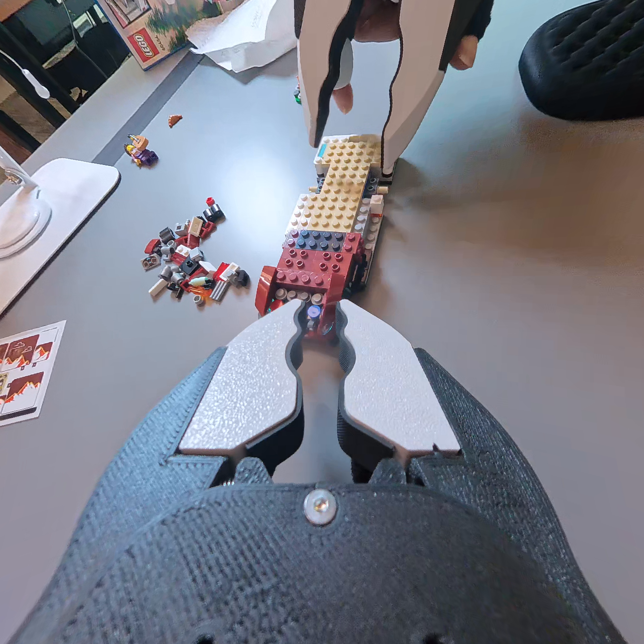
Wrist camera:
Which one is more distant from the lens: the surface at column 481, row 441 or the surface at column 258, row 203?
The surface at column 258, row 203
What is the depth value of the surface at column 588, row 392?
5.3 in
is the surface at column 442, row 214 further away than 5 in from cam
Yes
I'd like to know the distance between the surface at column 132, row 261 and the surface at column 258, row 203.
5.2 in
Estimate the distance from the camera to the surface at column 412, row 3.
5.4 in
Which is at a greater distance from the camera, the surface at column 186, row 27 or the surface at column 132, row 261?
The surface at column 186, row 27
